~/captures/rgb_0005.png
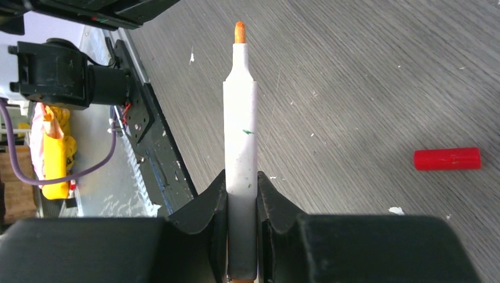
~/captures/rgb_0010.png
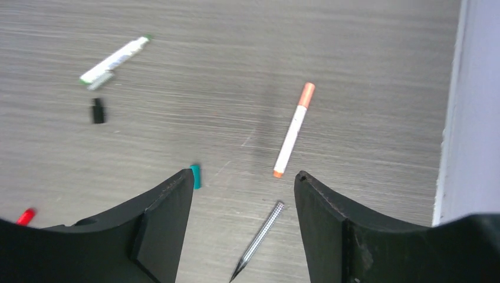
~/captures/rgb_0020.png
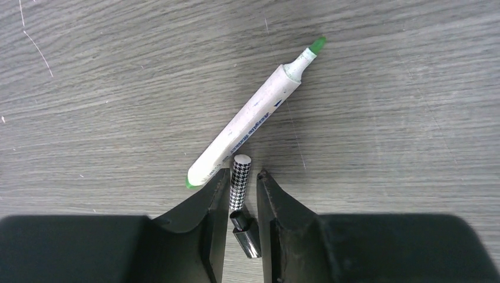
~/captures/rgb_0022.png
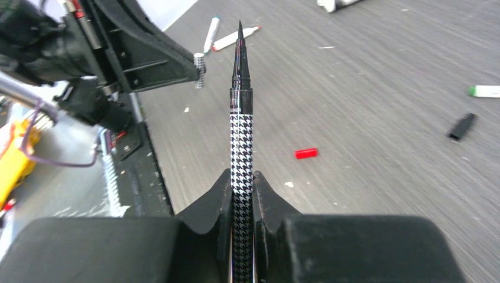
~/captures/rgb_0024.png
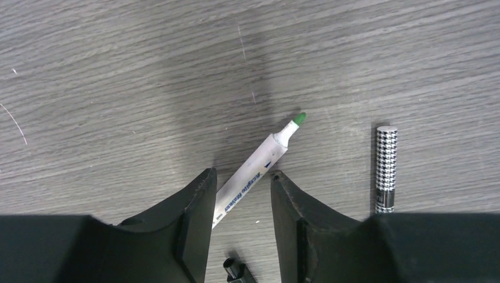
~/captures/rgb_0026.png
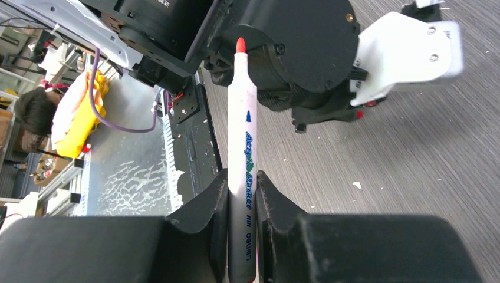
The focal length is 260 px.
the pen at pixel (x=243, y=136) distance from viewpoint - 109 millimeters
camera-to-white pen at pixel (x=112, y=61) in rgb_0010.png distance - 336 millimeters
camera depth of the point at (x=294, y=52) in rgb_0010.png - 325 millimeters
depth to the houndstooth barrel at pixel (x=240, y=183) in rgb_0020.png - 149 millimeters
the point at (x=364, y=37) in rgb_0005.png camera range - 182 millimeters
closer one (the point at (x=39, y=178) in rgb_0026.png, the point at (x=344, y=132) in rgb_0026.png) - The point at (x=344, y=132) in rgb_0026.png
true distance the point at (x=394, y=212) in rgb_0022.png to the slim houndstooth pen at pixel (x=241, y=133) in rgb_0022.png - 268 millimeters
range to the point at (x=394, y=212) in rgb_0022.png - 291 millimeters
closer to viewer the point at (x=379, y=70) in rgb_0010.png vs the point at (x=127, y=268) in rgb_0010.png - The point at (x=127, y=268) in rgb_0010.png
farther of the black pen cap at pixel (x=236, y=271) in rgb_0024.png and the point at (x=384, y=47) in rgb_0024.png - The black pen cap at pixel (x=236, y=271) in rgb_0024.png
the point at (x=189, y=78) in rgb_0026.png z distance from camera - 574 millimeters
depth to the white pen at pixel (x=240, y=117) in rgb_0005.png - 94 millimeters
